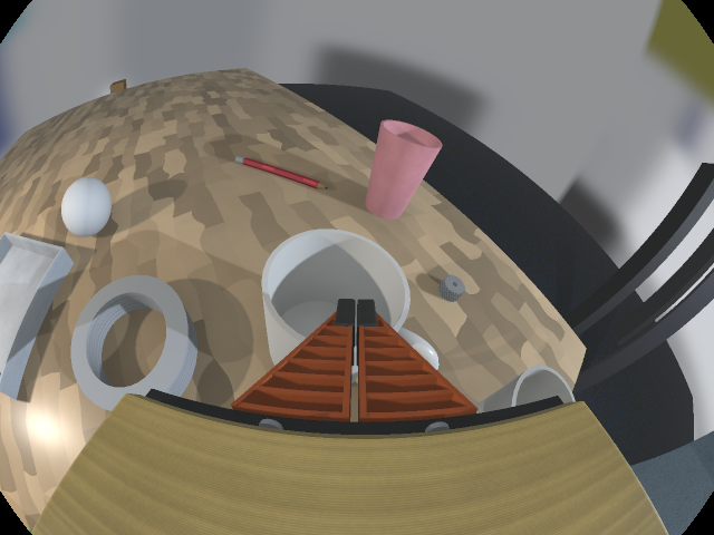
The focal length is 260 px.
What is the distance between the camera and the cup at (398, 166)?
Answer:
About 255mm from the camera.
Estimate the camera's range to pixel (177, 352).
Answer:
Estimated at 138mm.
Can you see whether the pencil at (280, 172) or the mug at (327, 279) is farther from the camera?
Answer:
I'd go with the pencil.
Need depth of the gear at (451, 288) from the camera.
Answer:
It's 248mm away.
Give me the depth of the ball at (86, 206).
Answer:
It's 156mm away.
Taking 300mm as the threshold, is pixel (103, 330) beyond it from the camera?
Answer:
No.
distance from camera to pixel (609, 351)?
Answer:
Its depth is about 1410mm.
